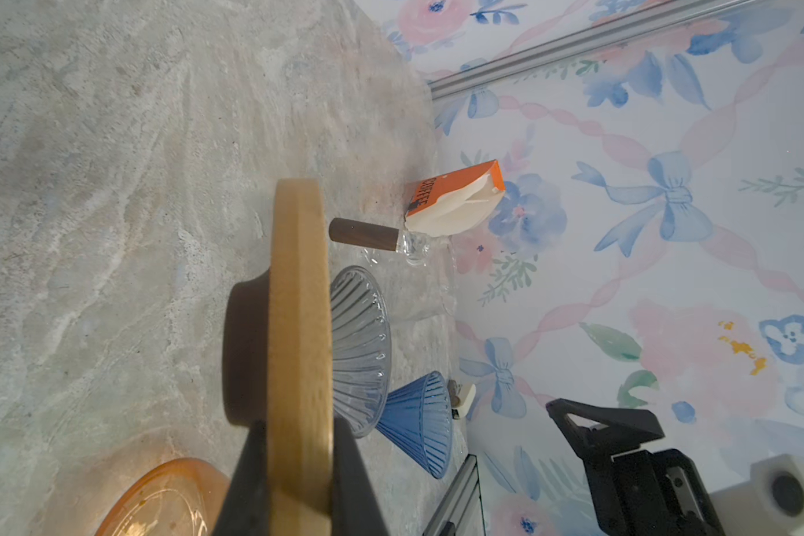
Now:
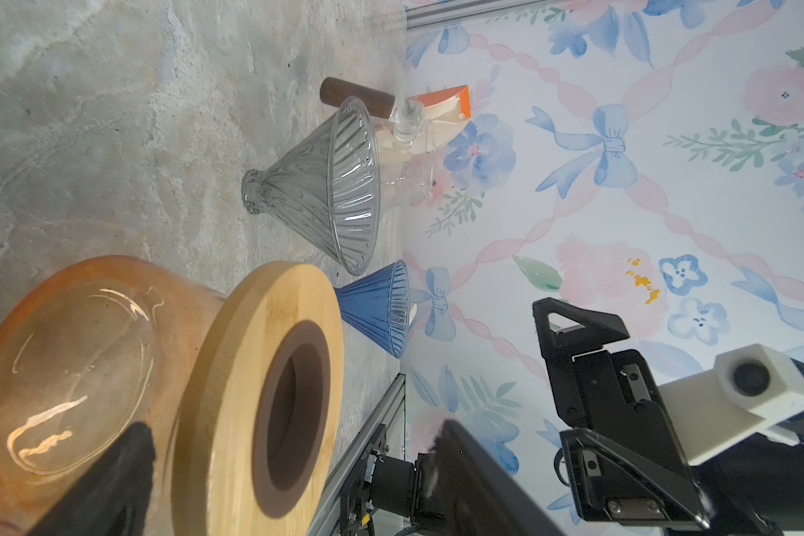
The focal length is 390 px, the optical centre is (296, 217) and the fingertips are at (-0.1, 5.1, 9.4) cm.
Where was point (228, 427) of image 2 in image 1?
out of view
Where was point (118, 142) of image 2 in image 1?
[140, 361]
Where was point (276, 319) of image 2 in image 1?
out of view
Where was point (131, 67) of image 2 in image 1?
[148, 294]
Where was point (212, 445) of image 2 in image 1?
out of view
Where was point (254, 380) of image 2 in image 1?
out of view
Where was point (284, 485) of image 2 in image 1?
out of view
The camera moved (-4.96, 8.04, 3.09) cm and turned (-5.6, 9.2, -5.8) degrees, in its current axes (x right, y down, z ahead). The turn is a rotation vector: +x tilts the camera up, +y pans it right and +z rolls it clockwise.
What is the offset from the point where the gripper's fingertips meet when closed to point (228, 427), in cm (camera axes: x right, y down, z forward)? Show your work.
In image 1: out of view, so can't triangulate
Depth ≈ 10.2 cm
Right of the camera ≈ -1.8 cm
Down from the camera ≈ 5.1 cm
From the fingertips = (right, down, depth) - fingertips = (-1.8, 5.1, 10.2) - (-0.1, 5.1, 9.4) = (-1.7, 0.0, 0.8) cm
If I closed now, would that point be between the fingertips? maybe
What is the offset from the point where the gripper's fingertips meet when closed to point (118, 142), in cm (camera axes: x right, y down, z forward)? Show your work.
In image 1: (140, 361)
Lens distortion: small, but non-square pixels can throw off triangulation
Depth ≈ 18.8 cm
Right of the camera ≈ -8.6 cm
Down from the camera ≈ -3.4 cm
From the fingertips = (right, down, depth) - fingertips = (-8.6, -3.4, 18.8) - (-0.1, 5.1, 9.4) = (-8.5, -8.5, 9.4) cm
If I closed now, would that point be between the fingertips? no
